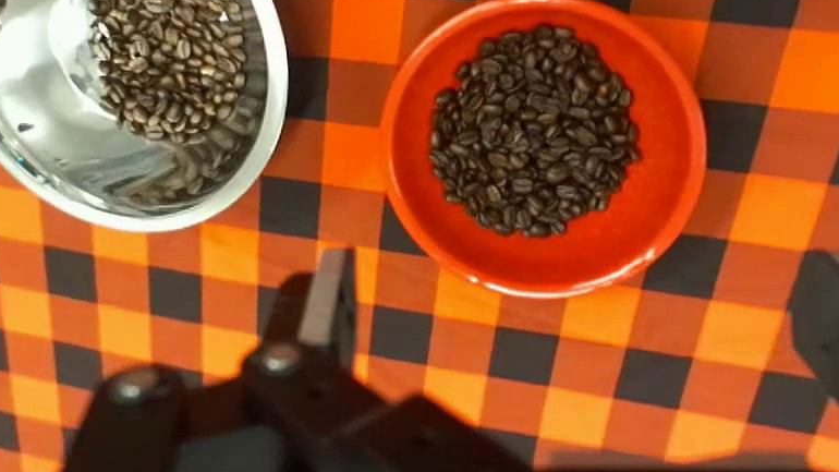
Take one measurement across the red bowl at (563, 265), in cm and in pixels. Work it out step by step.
Physical size ≈ 17.1 cm
Edges: (386, 161), (704, 129)
Size in the image = √((704 − 386)² + (161 − 129)²) = 320 px
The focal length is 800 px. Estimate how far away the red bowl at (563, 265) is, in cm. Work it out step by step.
Depth = focal length × physical size ÷ size in the image = 800 × 17.1 ÷ 320 = 42.8 cm
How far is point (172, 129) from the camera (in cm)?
49.0
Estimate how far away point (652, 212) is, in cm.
44.7
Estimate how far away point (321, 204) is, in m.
0.519
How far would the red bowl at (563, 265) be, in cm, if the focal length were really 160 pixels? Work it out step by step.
Depth = focal length × physical size ÷ size in the image = 160 × 17.1 ÷ 320 = 8.6 cm
